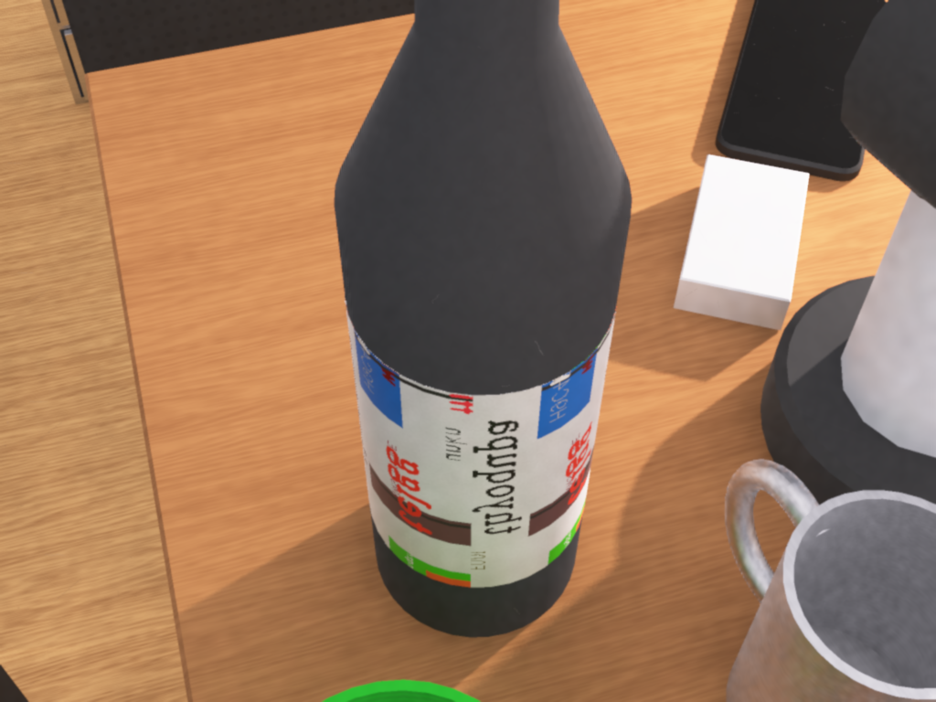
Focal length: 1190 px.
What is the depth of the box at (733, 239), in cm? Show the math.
Real size ~ 4.6 cm
Endpoints: (690, 230), (797, 252)
Apparent size = sqrt((797 - 690)**2 + (252 - 230)**2) = 109 px
Distance from the camera = focal length * real size / apparent size = 1190 * 4.6 / 109 = 50.2 cm
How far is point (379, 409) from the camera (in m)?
0.338
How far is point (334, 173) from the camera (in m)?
0.574
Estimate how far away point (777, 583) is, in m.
0.349
